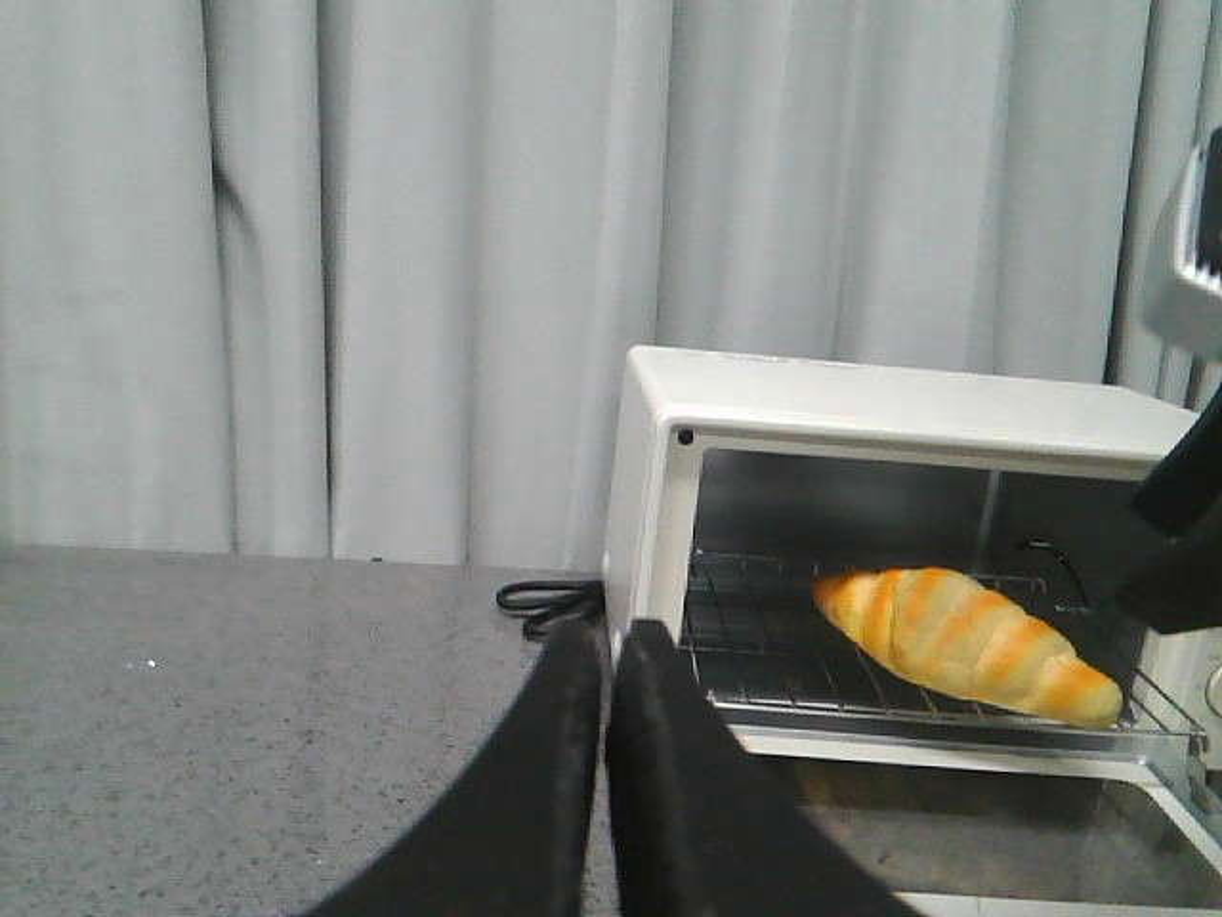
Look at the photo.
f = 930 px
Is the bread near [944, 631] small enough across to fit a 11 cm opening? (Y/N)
Y.
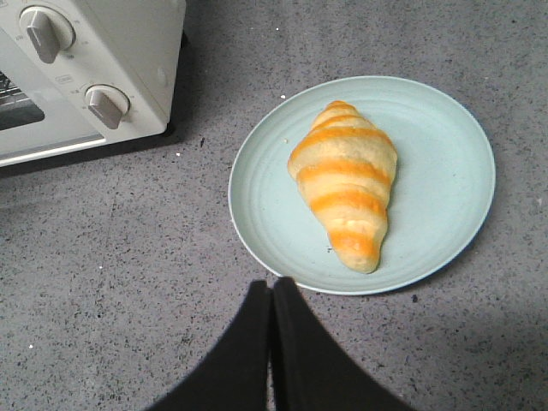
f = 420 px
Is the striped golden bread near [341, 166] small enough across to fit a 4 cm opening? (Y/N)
N.
